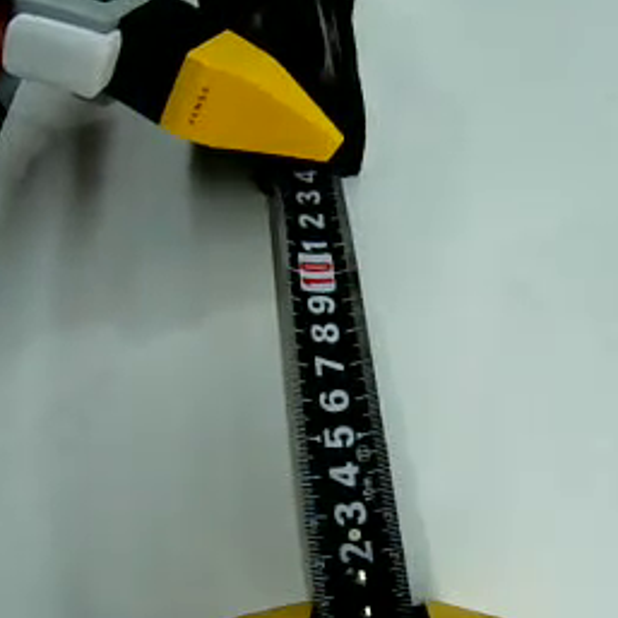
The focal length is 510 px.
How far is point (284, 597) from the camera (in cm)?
12.8
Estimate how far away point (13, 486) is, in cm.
14.4
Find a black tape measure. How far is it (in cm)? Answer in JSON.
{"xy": [359, 592], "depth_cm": 10.5}
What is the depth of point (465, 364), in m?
0.147
